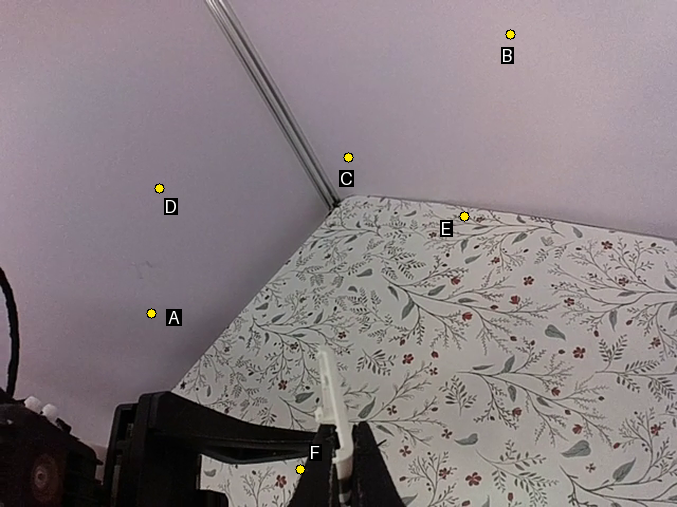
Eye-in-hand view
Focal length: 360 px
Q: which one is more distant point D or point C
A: point C
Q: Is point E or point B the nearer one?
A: point B
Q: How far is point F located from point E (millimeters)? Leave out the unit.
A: 512
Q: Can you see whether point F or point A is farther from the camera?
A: point A
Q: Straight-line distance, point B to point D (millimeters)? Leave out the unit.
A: 654
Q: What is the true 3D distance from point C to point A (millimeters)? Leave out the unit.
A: 539
